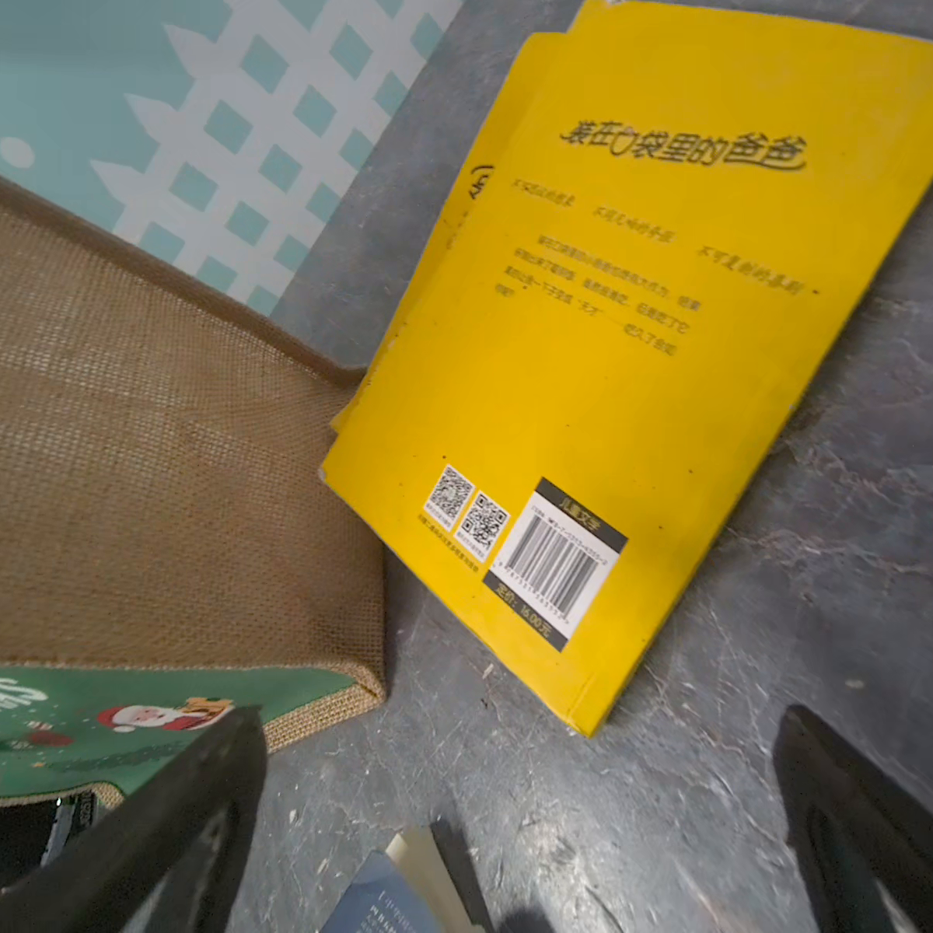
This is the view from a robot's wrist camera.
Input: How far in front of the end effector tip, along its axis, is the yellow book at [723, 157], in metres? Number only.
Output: 0.125
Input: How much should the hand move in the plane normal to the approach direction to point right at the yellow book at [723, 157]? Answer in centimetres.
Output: 6.2 to the right; 9.2 up
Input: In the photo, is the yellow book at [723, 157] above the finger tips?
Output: yes
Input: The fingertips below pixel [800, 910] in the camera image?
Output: no
